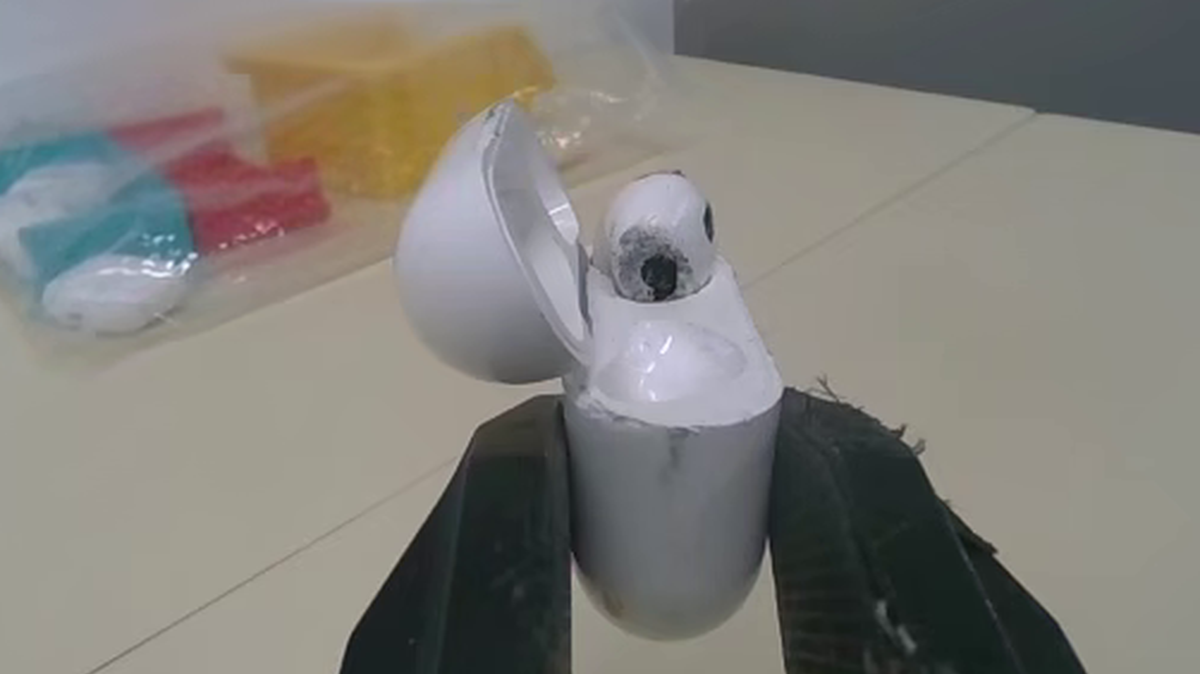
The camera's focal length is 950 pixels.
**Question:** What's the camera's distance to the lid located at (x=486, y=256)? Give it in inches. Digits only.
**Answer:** 3

